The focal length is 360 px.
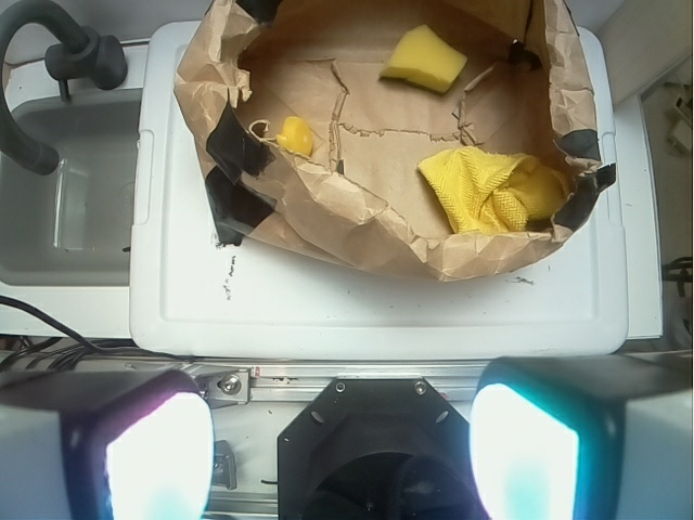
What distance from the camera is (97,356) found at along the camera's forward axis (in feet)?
1.034

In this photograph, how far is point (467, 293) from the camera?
29.5 cm

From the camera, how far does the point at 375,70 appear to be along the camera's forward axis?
0.313 meters

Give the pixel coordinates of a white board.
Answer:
[381,308]

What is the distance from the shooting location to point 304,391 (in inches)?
11.74

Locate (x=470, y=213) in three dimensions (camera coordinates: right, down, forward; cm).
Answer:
(10.8, -3.9, 27.2)

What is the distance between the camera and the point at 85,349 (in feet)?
1.033

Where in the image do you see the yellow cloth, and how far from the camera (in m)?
(490, 190), 0.263 m

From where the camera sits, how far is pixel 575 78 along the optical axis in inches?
7.75

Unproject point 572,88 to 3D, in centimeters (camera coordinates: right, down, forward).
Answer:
(14.2, -10.4, 19.7)

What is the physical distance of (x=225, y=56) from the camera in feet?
0.738

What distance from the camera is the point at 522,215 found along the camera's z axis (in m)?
0.250
